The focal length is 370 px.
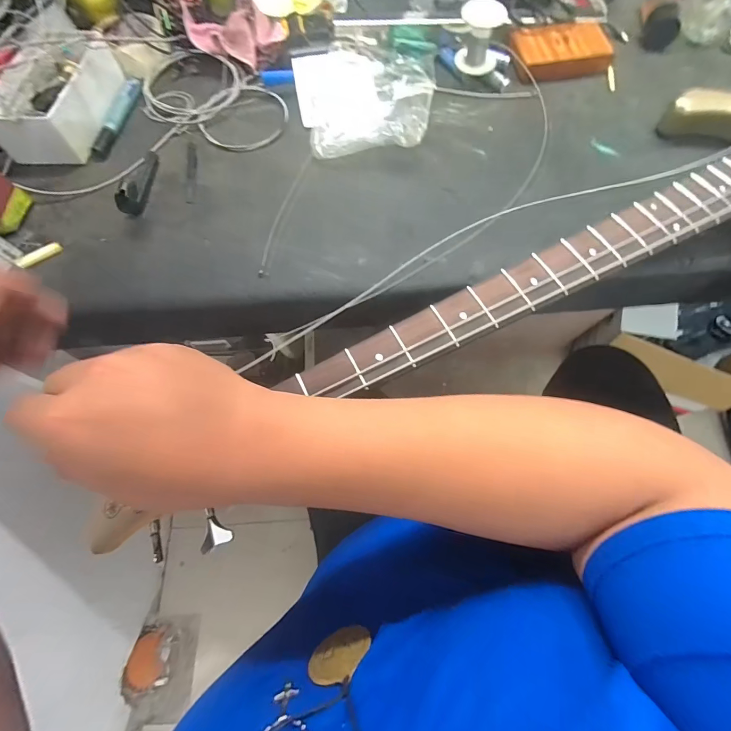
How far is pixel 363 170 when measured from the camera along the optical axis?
446mm

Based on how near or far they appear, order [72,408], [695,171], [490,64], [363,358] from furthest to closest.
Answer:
[490,64]
[695,171]
[363,358]
[72,408]

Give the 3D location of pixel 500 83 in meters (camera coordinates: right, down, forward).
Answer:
(0.182, -0.376, 0.485)

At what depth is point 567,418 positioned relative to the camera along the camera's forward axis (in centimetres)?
20.8

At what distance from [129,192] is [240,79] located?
251 millimetres

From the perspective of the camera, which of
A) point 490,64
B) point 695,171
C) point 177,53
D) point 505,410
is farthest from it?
point 177,53

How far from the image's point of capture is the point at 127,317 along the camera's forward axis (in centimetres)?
40.2

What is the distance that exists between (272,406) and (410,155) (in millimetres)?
380

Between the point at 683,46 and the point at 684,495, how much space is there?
0.679 m

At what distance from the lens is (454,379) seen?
3.697 ft

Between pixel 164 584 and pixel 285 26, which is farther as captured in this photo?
pixel 164 584

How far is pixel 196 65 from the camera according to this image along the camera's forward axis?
54.3 cm

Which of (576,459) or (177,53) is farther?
(177,53)

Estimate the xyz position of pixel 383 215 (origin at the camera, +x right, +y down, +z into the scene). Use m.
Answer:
(0.022, -0.169, 0.414)

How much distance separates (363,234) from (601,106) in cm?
37.9

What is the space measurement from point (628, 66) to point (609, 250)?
15.44 inches

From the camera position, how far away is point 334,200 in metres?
0.429

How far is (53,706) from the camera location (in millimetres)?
625

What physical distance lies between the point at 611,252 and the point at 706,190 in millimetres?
126

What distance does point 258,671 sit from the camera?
9.98 inches

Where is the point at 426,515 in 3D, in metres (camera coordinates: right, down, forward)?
(0.037, 0.087, 0.216)

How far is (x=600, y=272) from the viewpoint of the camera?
0.319 meters

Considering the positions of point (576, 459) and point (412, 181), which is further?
point (412, 181)
